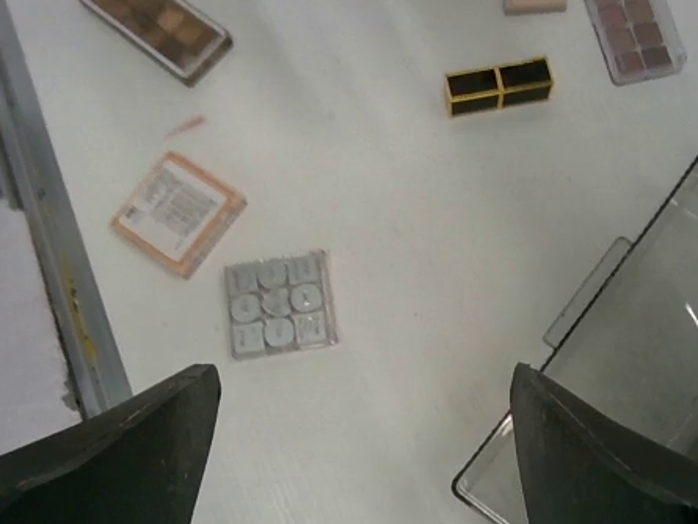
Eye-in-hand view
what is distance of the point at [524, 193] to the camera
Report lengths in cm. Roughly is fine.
That's 43 centimetres.
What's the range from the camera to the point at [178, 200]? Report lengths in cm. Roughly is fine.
Around 45 centimetres.
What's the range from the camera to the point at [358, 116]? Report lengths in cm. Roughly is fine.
47 centimetres.
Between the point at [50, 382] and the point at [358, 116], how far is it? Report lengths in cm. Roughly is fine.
roughly 29 centimetres
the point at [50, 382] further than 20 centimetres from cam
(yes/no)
Yes
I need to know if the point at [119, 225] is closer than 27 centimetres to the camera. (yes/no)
No
